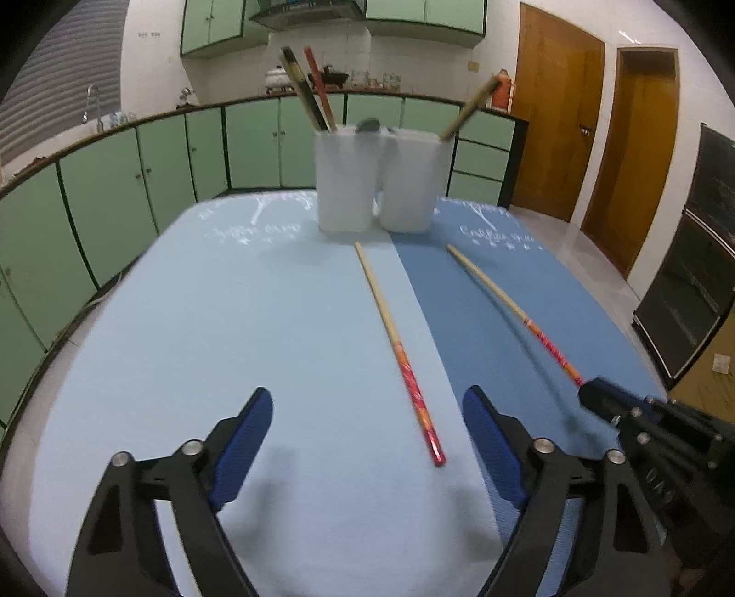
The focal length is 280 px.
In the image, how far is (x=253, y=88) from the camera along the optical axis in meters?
1.757

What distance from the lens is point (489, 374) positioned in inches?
7.25

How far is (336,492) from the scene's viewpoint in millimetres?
121

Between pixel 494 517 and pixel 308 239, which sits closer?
pixel 494 517

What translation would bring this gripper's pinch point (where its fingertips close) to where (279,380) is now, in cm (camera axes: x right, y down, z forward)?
(-5.7, 0.9, 4.0)

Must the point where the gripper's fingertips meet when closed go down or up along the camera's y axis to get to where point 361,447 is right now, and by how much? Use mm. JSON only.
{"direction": "down", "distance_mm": 39}

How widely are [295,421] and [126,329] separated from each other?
187mm

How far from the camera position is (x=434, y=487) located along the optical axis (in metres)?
0.125

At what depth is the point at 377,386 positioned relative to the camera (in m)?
0.173

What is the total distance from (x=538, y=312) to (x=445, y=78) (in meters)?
2.324

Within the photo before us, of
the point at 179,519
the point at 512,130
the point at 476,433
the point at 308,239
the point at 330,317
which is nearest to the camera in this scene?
the point at 179,519

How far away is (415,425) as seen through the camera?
0.505 ft

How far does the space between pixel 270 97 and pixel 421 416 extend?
2.114m

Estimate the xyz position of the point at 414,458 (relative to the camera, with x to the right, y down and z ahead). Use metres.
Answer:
(0.025, 0.080, 0.138)

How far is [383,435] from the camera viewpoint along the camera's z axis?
14.8cm

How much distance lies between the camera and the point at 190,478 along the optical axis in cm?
5.1

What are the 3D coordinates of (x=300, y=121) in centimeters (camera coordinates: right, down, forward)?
(-45.9, -129.6, 154.9)

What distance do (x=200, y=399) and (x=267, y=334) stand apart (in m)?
0.070

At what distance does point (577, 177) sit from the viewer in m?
1.887

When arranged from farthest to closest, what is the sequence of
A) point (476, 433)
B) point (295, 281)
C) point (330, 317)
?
1. point (295, 281)
2. point (330, 317)
3. point (476, 433)

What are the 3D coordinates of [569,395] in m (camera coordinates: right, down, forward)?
(0.155, 0.064, 0.169)

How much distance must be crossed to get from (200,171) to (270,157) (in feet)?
1.730

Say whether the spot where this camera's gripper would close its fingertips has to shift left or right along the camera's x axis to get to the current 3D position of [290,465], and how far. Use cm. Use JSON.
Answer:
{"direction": "left", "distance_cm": 4.1}

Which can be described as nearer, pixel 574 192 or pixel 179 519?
pixel 179 519

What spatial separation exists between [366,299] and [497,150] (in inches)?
72.91

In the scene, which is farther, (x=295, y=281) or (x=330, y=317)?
(x=295, y=281)

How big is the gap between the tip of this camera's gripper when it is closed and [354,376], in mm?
49
